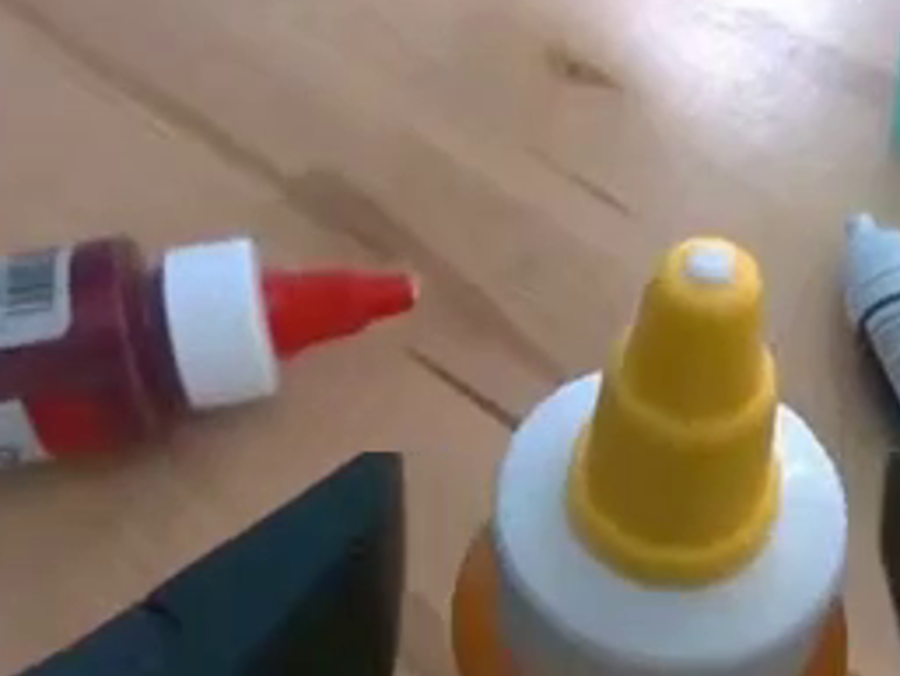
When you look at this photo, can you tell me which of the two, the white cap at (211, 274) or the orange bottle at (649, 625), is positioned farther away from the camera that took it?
The white cap.
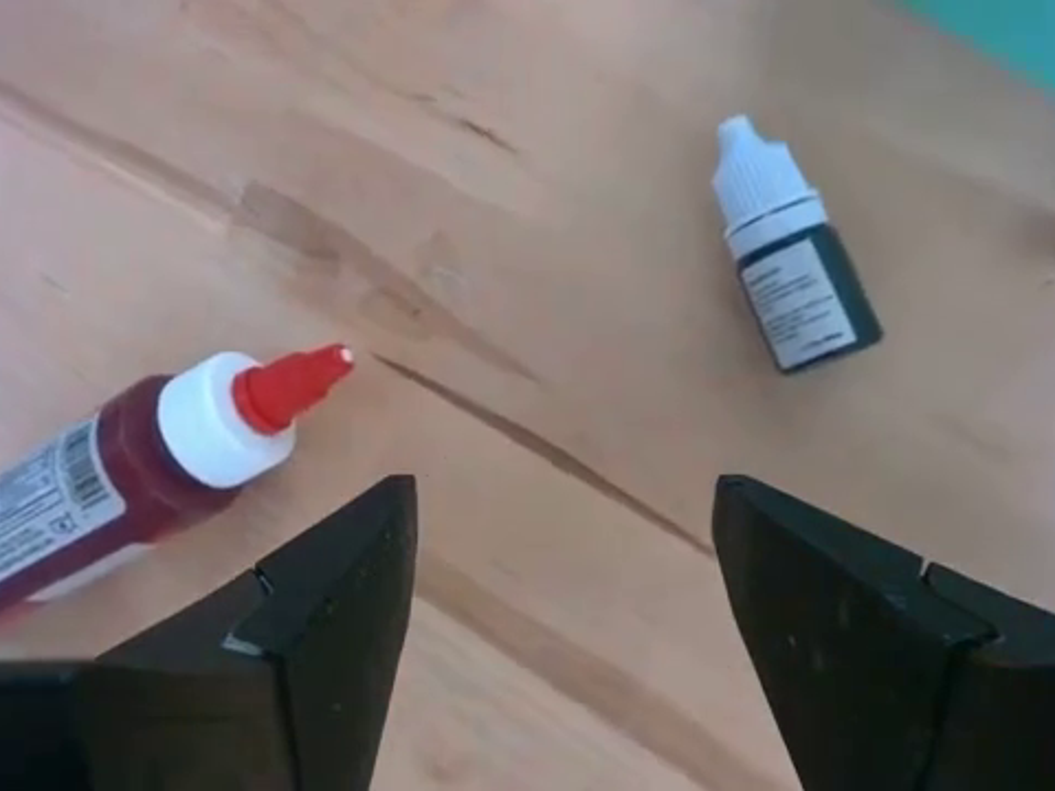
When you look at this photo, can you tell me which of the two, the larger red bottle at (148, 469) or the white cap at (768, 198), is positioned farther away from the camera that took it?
The larger red bottle.
